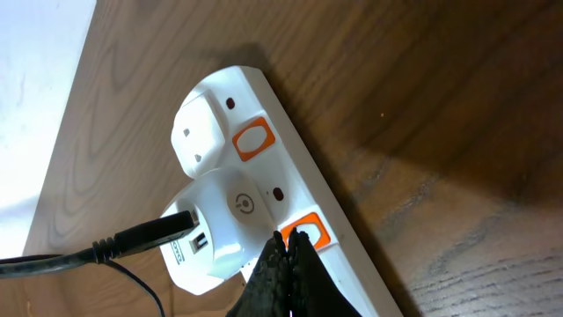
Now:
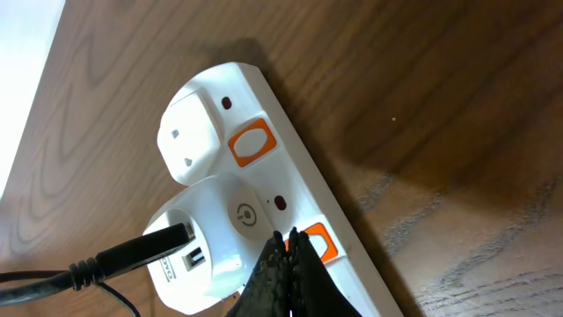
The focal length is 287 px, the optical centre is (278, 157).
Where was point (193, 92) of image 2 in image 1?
[201, 94]
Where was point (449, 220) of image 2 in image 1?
[434, 210]
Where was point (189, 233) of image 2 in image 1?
[194, 220]
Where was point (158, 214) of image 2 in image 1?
[170, 204]
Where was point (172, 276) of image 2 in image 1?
[182, 259]
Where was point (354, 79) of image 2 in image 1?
[346, 78]
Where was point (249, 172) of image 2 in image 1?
[250, 166]
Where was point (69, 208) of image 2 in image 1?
[98, 203]
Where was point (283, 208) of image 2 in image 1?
[281, 198]
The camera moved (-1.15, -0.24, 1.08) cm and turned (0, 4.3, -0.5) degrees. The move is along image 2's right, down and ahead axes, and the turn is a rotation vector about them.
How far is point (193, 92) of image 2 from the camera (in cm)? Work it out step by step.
Match in image 1: (201, 94)
Lens distortion: small
With the camera's turn undone = (201, 94) rotated by (0, -4.3, 0.5) degrees = (178, 92)
Parallax in x = 178 - 193 = -15 px
Pixels from centre = 178 - 278 = -100 px
Depth = (focal length × move right - pixels from centre × move ahead) / parallax = (287 × (-1.15) - (-100) × 1.08) / (-15) = (-330.05 - (-108)) / (-15) = -222.05 / (-15) = 14.8 cm
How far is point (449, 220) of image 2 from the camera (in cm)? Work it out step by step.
Match in image 1: (434, 210)
Lens distortion: small
With the camera's turn undone = (434, 210) rotated by (0, -4.3, 0.5) degrees = (407, 209)
Parallax in x = 407 - 449 = -42 px
Pixels from centre = 407 - 278 = 129 px
Depth = (focal length × move right - pixels from centre × move ahead) / parallax = (287 × (-1.15) - 129 × 1.08) / (-42) = (-330.05 - 139.32) / (-42) = -469.37 / (-42) = 11.2 cm
